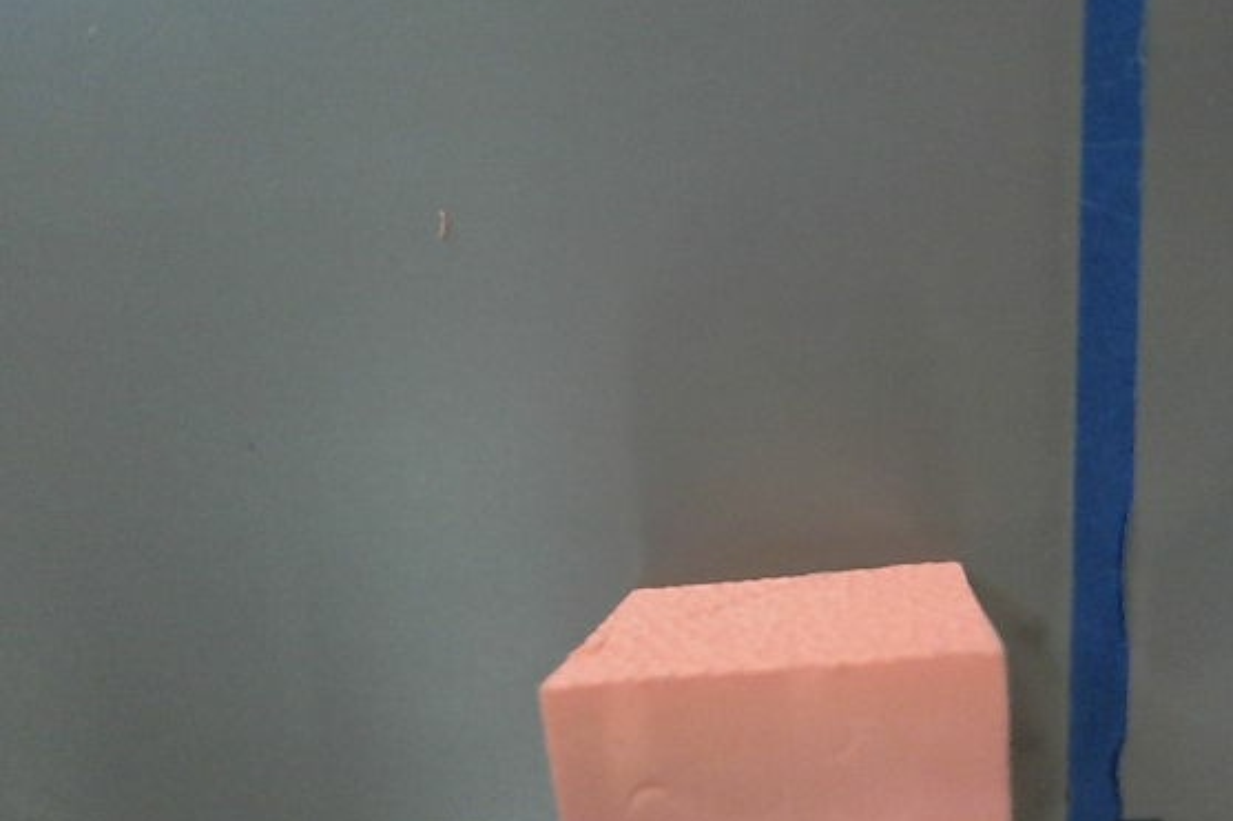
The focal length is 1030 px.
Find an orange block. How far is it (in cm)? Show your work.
Pixel: (780, 749)
Endpoints: (561, 812), (1007, 784)
Apparent span = √((1007 − 561)² + (812 − 784)²) = 447 px
Physical span ≈ 5.4 cm
Depth = focal length × physical span / apparent span = 1030 × 5.4 / 447 = 12.4 cm
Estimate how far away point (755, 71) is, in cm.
17.4
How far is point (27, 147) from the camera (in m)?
0.192
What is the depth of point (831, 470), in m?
0.180
